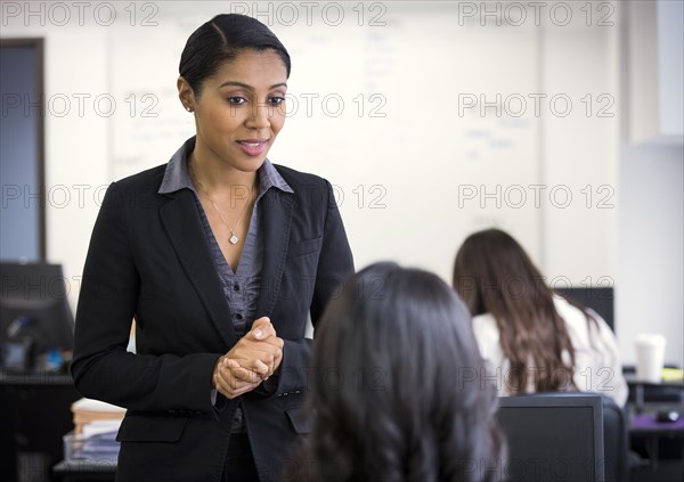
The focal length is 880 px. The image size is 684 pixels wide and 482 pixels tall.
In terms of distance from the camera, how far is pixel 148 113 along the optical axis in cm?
447

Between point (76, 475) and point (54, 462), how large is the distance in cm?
157

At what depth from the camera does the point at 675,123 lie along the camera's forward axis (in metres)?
3.85

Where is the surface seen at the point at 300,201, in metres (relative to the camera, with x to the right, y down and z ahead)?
(-0.08, -0.07, 1.64)

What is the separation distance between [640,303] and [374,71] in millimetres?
1759

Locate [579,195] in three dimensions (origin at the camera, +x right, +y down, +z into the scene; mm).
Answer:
(1167, -224, 4336)

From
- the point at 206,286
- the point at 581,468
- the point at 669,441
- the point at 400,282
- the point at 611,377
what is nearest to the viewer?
the point at 400,282

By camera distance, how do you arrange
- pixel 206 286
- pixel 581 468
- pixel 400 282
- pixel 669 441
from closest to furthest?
pixel 400 282 → pixel 581 468 → pixel 206 286 → pixel 669 441

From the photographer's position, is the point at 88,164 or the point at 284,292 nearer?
the point at 284,292

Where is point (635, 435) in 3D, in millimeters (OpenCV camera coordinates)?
(1076, 715, 3238)

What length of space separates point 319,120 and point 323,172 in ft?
0.85

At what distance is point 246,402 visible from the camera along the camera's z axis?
1.53 m

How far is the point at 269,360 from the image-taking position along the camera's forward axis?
1426 mm

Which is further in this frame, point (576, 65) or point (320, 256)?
point (576, 65)

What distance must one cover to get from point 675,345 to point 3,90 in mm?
4887

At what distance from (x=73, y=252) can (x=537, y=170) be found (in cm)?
243

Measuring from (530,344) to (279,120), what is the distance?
1286 millimetres

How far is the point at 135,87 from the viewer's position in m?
4.48

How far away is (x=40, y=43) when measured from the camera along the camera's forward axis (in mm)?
4605

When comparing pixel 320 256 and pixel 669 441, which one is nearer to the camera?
pixel 320 256

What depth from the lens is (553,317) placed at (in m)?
2.62

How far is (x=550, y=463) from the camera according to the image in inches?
51.0

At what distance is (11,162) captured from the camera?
251 inches
